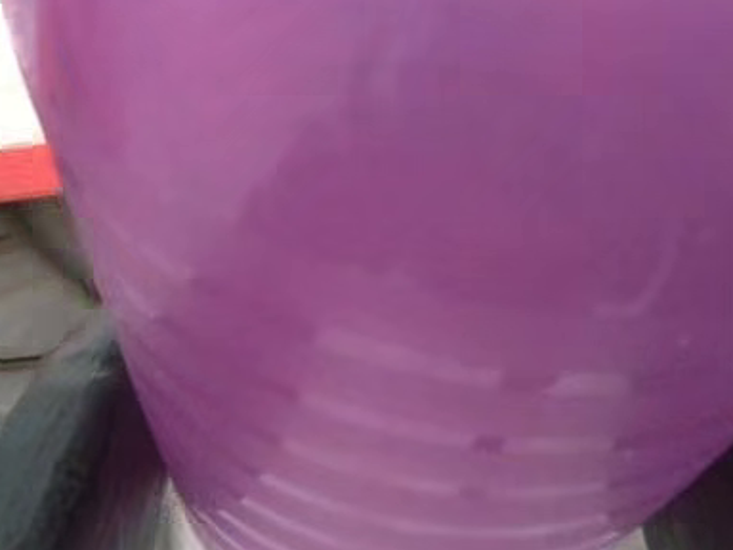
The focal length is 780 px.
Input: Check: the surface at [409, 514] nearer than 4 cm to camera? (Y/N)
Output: N
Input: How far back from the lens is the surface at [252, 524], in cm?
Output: 7.2 cm or so.
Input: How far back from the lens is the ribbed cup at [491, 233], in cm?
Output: Its depth is about 5.0 cm.
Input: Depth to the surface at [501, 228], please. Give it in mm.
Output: The depth is 50 mm.
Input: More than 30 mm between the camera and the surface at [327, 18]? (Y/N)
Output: Y
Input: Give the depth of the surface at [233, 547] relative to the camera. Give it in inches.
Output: Roughly 3.2 in.
